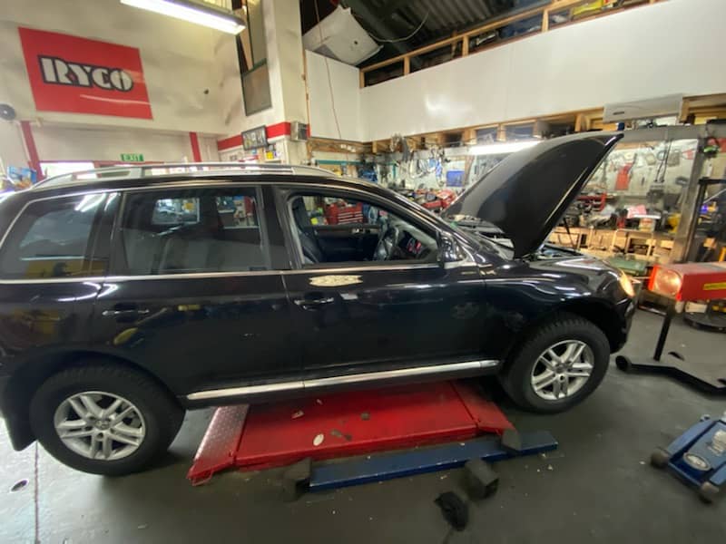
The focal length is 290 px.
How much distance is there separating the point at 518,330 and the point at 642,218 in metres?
3.07

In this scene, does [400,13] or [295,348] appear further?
[400,13]

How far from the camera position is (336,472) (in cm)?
160

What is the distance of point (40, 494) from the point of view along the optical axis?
161cm

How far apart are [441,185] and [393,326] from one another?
4556 mm

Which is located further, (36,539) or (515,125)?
(515,125)

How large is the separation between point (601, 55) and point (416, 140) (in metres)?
2.85

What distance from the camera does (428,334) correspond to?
1.76 meters

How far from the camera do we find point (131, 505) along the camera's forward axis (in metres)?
1.54

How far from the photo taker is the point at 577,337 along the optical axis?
6.24ft

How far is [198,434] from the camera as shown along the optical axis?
1973 mm

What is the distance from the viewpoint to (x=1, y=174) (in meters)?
4.29

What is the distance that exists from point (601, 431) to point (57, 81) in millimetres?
8595

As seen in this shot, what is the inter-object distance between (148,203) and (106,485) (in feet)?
5.28

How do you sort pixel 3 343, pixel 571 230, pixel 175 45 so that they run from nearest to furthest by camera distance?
pixel 3 343 → pixel 571 230 → pixel 175 45

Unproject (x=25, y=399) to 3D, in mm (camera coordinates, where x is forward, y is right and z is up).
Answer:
(1507, -1748, -661)

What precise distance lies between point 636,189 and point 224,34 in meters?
7.98

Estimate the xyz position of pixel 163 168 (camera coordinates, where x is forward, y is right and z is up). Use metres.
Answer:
(1.65, -1.13, 0.59)

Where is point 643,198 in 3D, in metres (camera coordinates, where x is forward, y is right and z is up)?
(3.85, 3.72, 0.98)

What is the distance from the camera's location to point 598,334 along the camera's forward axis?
1926mm

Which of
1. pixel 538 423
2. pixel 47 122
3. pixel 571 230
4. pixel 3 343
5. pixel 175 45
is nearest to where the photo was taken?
pixel 3 343

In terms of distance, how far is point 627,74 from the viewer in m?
3.39

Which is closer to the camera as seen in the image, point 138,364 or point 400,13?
point 138,364
